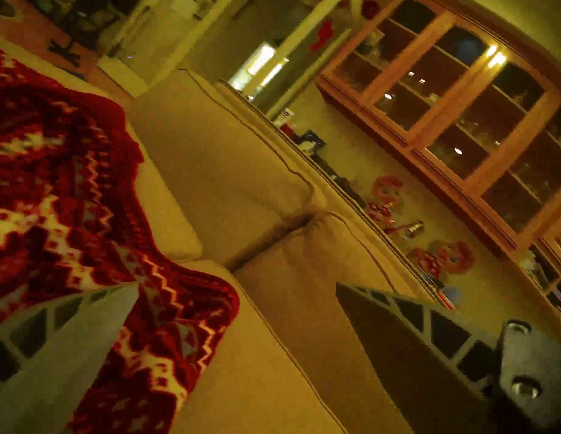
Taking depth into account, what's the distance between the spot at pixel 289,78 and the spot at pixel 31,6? about 3.63 metres
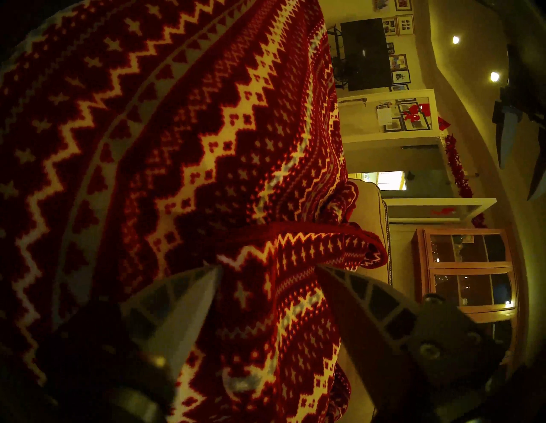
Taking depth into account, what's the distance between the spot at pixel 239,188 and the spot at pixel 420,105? about 4.15 metres
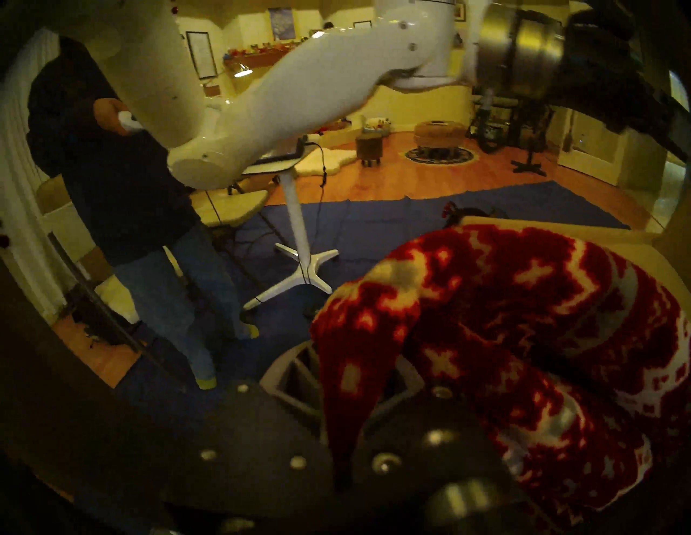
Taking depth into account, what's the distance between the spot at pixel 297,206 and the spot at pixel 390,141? about 3.64 metres
